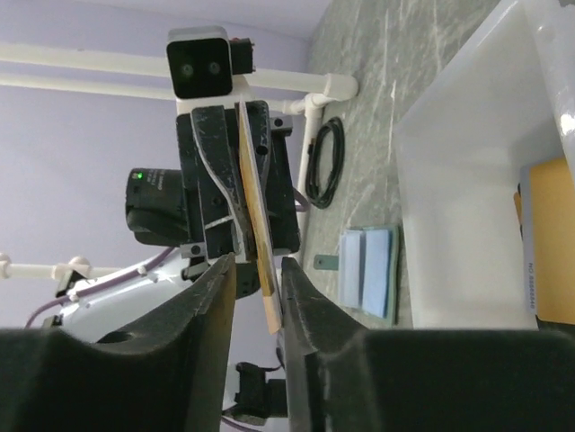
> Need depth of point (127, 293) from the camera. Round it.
39 centimetres
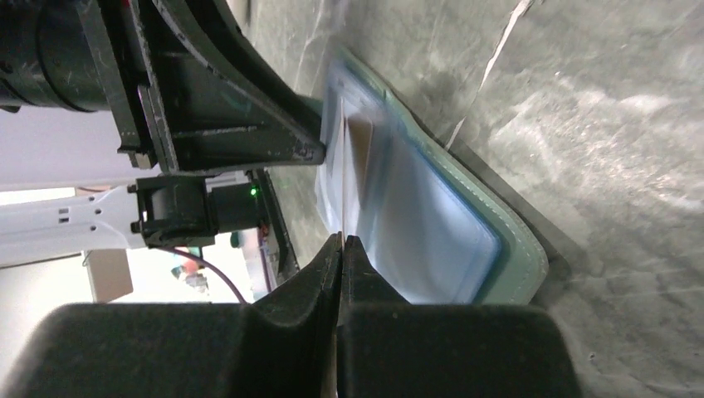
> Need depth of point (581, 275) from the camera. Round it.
9 centimetres
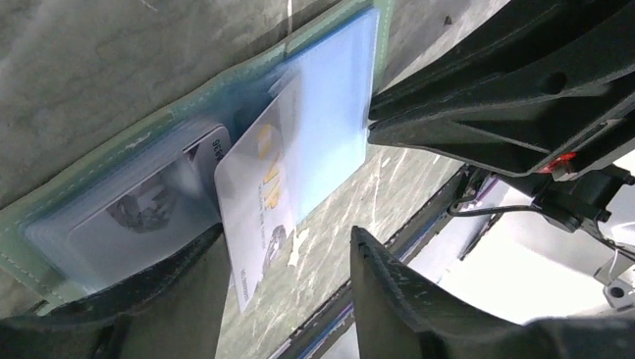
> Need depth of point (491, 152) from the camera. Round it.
21 centimetres
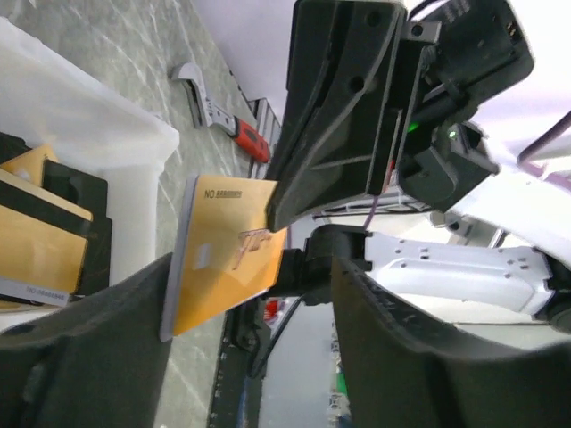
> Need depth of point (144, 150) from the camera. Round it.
25 centimetres
